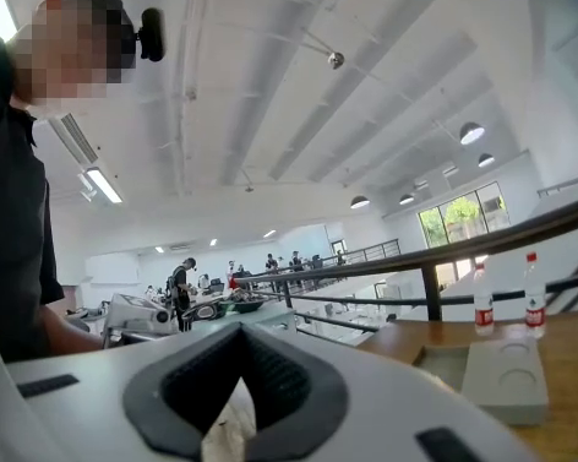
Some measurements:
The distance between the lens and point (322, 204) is 5720mm.
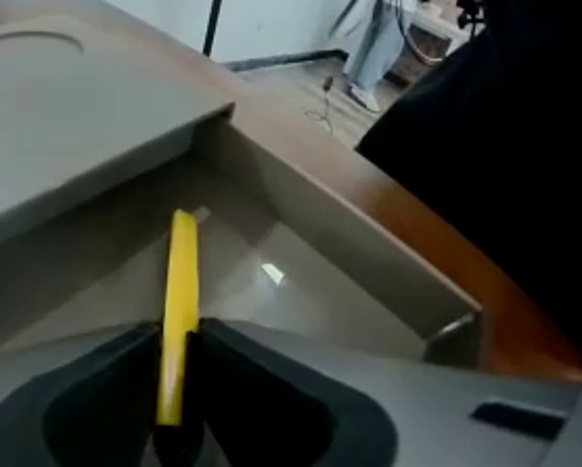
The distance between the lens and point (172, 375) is 105mm.
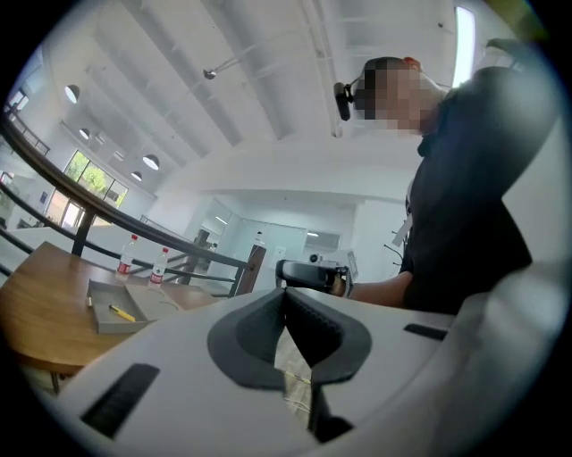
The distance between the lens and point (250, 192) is 2471mm.
